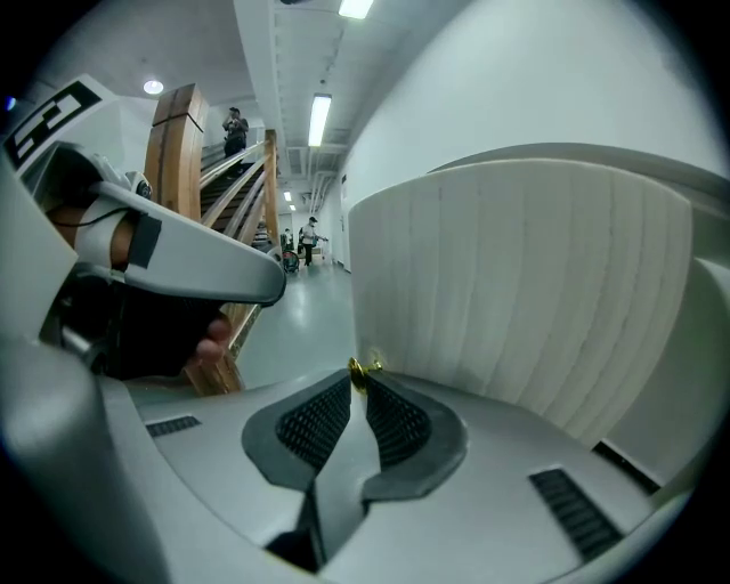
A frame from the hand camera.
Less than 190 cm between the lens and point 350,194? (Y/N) N
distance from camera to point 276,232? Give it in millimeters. About 2277 mm.
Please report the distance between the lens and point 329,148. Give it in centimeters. The camera is 260.7 cm from point 329,148.
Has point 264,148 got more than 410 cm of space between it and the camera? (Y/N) N
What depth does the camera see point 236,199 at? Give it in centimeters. Somewhere near 107.1 cm.
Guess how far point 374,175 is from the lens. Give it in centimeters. Close to 174.4 cm.
